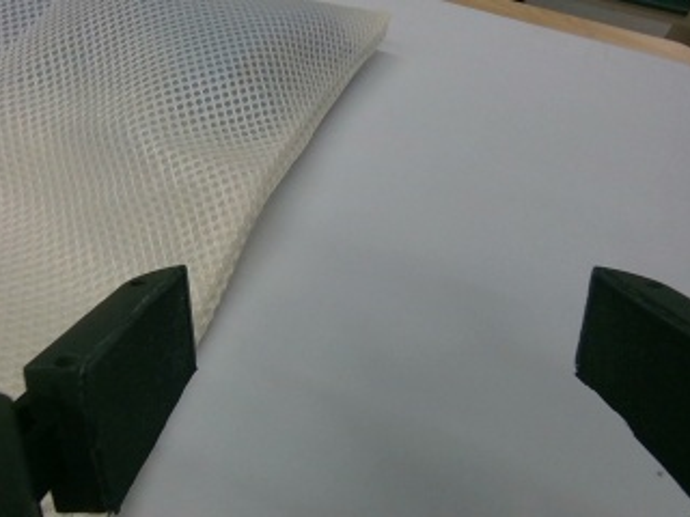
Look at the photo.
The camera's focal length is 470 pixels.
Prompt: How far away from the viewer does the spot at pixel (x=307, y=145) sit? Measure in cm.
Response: It's 22.0cm away.

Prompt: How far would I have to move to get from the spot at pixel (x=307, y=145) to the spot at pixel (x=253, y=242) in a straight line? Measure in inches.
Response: roughly 2.5in

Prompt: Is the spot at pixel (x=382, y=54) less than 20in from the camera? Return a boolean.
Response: true

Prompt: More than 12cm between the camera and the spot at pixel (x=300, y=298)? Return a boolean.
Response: true

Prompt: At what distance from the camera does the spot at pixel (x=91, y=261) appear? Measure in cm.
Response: 15.8cm or so.

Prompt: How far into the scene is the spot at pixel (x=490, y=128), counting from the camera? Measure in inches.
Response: Around 9.7in.

